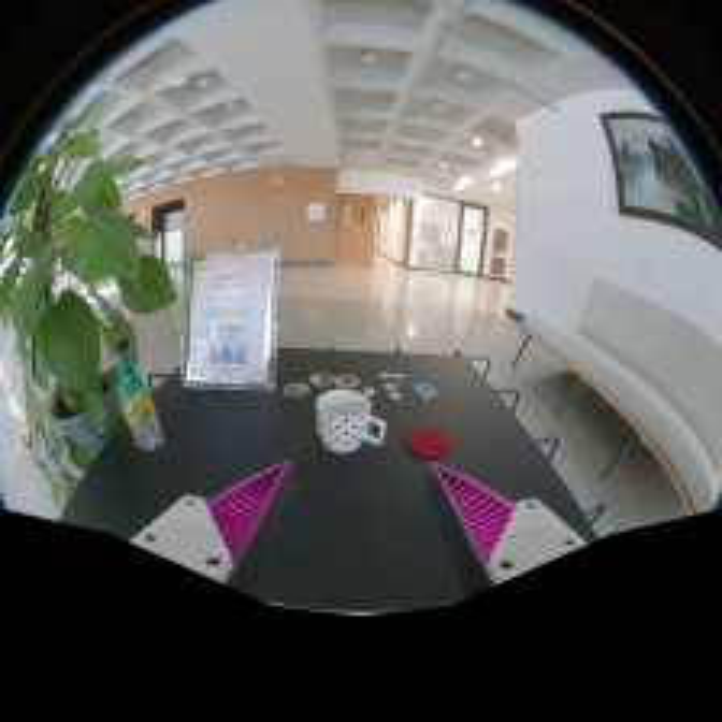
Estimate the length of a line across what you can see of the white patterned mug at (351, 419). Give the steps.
Physical size ≈ 11.0 cm
Edge pixels: (351, 391), (351, 452)
Apparent size = 452 − 391 = 61 px
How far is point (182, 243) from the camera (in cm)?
652.9
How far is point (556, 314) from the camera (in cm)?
235.8
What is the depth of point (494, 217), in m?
6.691
